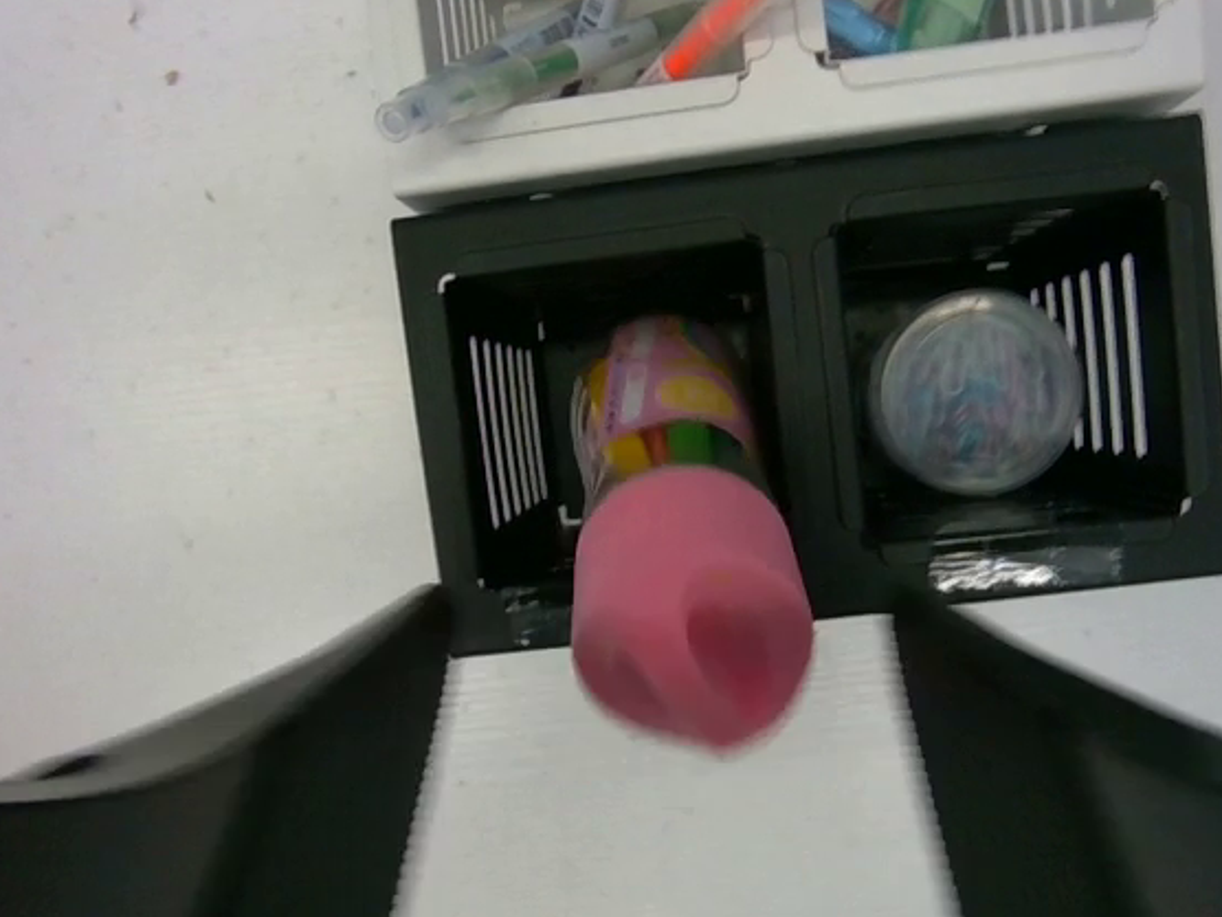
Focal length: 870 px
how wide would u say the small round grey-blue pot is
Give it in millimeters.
Approx. 60 mm
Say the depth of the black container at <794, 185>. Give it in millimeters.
Approx. 198 mm
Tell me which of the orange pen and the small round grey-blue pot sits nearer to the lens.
The orange pen
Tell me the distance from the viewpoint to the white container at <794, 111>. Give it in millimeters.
Approx. 196 mm
